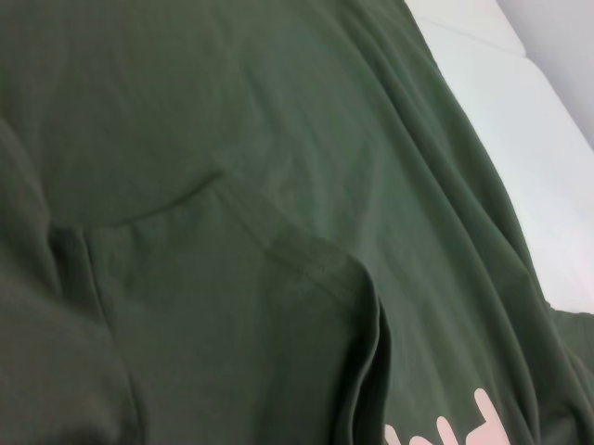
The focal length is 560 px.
How far would I have to move to get from point 290,70 to the stitched hem at 307,255 in a straight line (millimeters)? No need to be exact. Reply in plain English.
Answer:
About 129 millimetres apart.
Between the stitched hem at 307,255 and point 220,35, which is nearer the lens? Reply in plain English.
Answer:
The stitched hem at 307,255, it seems.
camera to point 406,381 distance pls
Measure in millimeters. No need to be exact. Reply in plain English.
Answer:
It's 262 millimetres away.
Would point 243,242 be more than 500 millimetres from the camera in this shot? Reply YES or NO.
Answer:
NO
Work out how far point 341,61 is from the camera's viewpoint. Measure in millimeters. No need to be exact. Reply in plain English.
Answer:
It's 376 millimetres away.
What's the camera's distance to point 37,230 (millimeters)? No need to be exact. Reply in plain English.
Answer:
Somewhere near 180 millimetres.
Depth to point 290,70, please. Measure in millimeters. No need to be exact. Reply in plain English.
Answer:
Depth: 333 millimetres.
